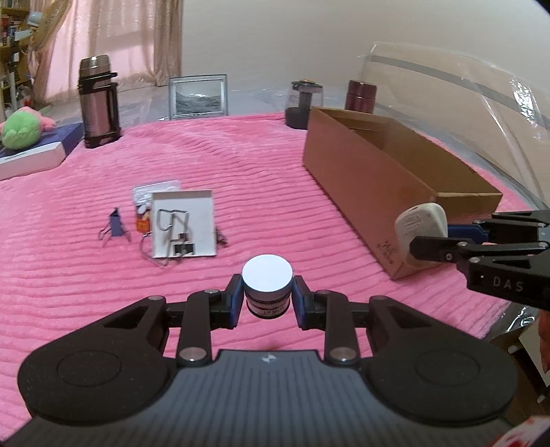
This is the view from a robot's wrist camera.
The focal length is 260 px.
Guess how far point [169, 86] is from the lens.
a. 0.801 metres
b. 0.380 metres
a.
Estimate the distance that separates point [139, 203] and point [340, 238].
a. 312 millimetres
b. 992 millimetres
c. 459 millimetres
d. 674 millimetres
a.
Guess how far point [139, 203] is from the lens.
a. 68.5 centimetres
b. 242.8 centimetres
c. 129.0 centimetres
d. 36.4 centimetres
d.
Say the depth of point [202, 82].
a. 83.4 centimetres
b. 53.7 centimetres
a.
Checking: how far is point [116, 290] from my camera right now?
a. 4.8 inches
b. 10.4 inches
b.
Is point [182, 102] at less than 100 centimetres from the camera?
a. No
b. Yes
b.
